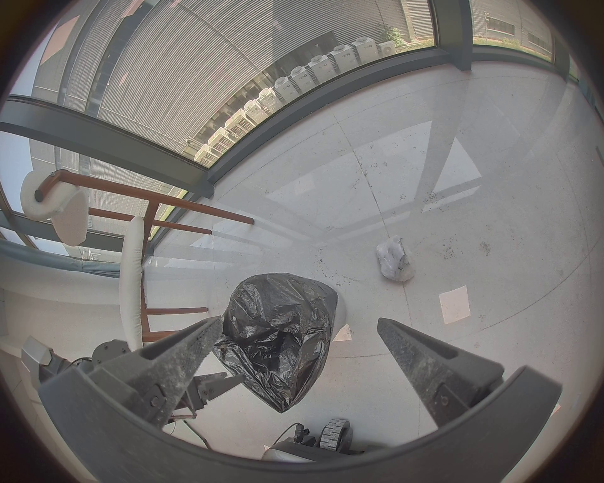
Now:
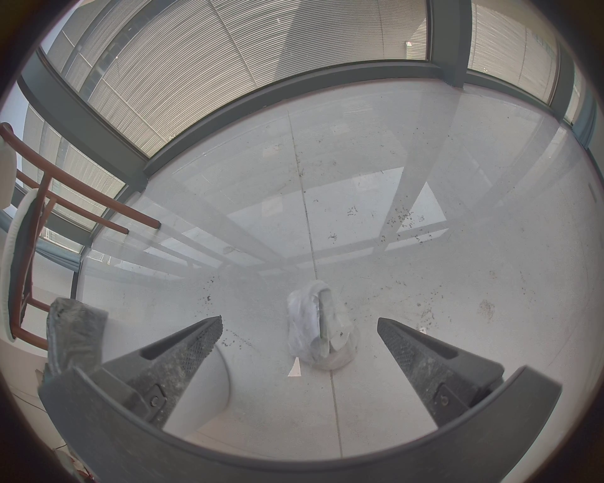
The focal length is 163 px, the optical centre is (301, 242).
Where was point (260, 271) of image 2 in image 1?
[354, 237]
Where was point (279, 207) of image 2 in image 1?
[356, 198]
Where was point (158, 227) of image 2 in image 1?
[251, 223]
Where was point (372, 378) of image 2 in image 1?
[425, 286]
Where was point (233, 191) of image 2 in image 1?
[317, 189]
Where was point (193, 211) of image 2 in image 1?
[285, 206]
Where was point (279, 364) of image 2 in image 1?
[375, 287]
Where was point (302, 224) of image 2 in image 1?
[374, 206]
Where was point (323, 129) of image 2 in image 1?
[370, 135]
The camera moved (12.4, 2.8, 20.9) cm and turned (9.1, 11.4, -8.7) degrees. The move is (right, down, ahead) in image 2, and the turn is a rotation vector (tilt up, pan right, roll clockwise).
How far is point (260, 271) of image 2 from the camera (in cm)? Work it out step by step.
Same point in image 1: (354, 237)
Lens distortion: small
Corrected for the turn = (354, 237) rotated by (-9.1, -11.4, 8.7) degrees = (319, 268)
Disparity in x = 319 − 260 = 59 px
Pixels from centre = 319 − 301 = 18 px
Depth = (focal length × move right − pixels from centre × move ahead) ÷ disparity = (163 × 12.4 − 18 × 20.9) ÷ 59 = (2021.2 − 376.2) ÷ 59 = 1645 ÷ 59 = 27.9 cm
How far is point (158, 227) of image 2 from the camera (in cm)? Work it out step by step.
Same point in image 1: (251, 223)
Lens distortion: too large to triangulate
Depth ≈ 41.6 cm
